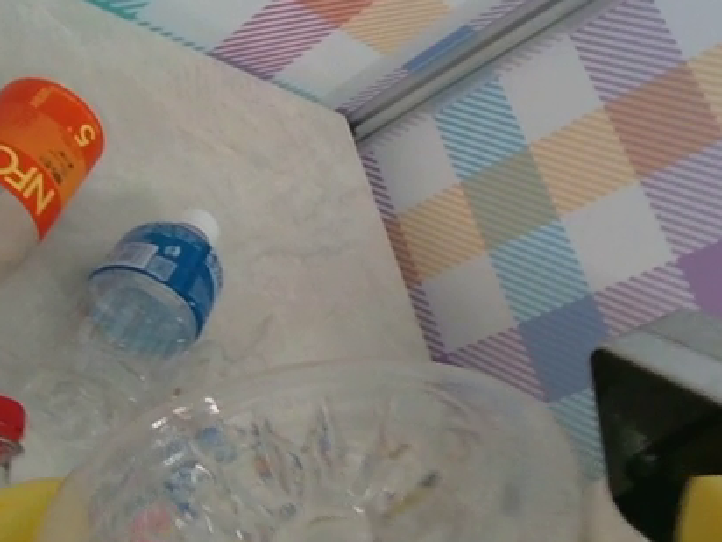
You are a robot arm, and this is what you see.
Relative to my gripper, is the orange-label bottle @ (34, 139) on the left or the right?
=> With the gripper as reference, the orange-label bottle @ (34, 139) sits to the left.
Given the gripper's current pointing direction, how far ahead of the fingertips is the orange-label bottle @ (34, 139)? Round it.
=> The remaining forward travel before the fingers are even with the orange-label bottle @ (34, 139) is 10 inches.
